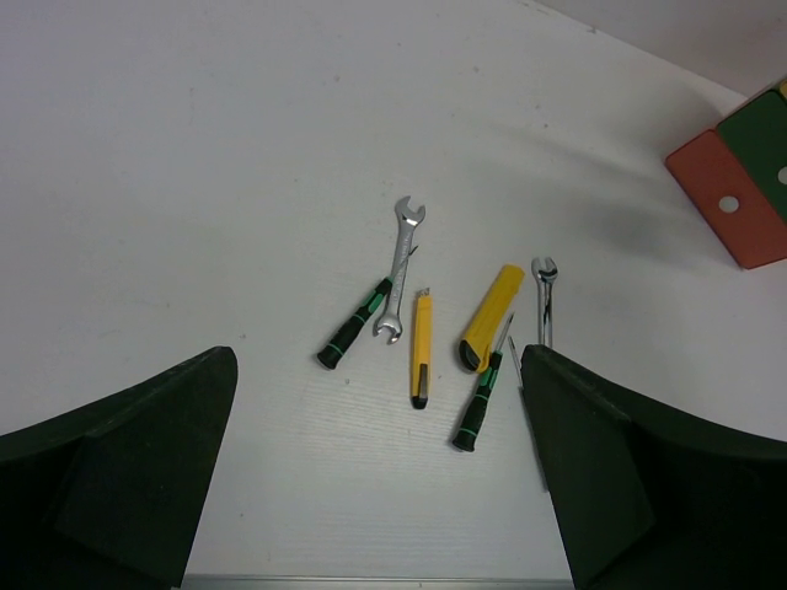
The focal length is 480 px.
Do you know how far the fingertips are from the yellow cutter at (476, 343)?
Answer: About 29.6 centimetres straight-line.
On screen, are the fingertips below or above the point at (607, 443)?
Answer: The fingertips appear above the point at (607, 443) in the frame.
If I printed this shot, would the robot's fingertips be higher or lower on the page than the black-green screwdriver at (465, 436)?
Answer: In the shot, the robot's fingertips appear higher than the black-green screwdriver at (465, 436).
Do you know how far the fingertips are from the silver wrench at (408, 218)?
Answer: About 32.4 centimetres straight-line.
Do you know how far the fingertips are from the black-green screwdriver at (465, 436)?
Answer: About 28.0 centimetres straight-line.
